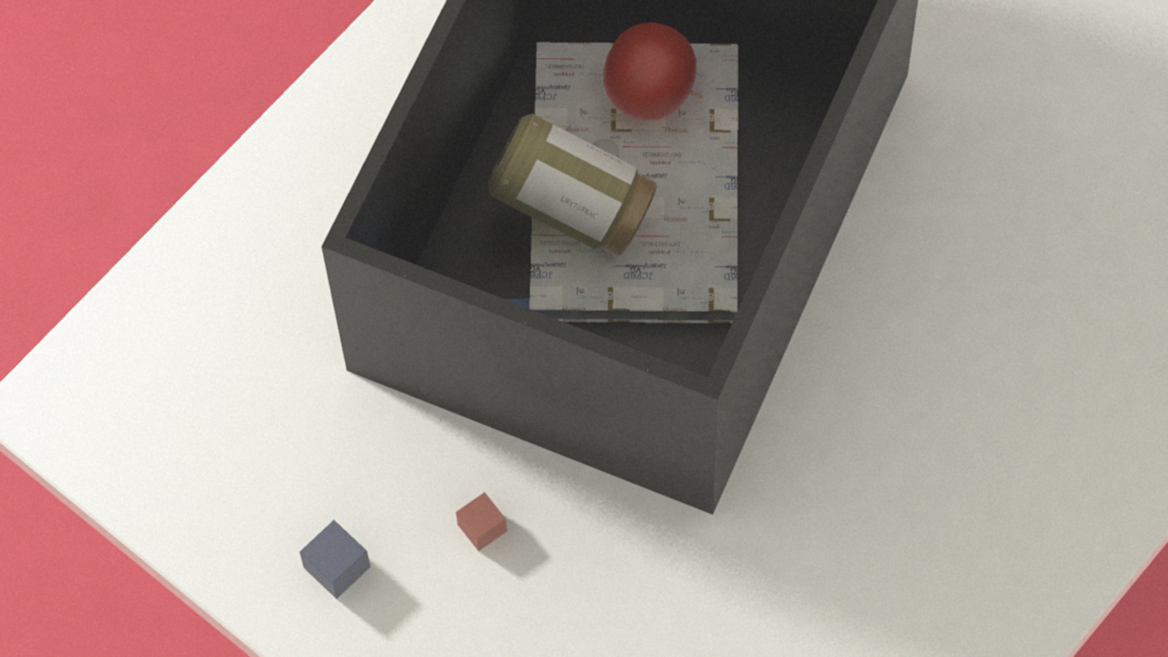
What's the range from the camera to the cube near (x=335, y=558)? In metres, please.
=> 2.55m.
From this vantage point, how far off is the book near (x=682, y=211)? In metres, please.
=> Roughly 2.67m from the viewpoint.
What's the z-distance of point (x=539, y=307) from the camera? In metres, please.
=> Depth: 2.64m.
